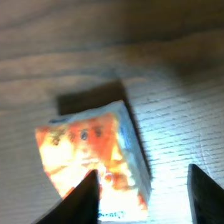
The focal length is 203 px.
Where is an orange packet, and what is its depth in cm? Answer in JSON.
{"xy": [91, 149], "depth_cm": 11.2}
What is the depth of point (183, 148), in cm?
14.1
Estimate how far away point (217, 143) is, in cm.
13.8
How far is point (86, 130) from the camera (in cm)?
11.1
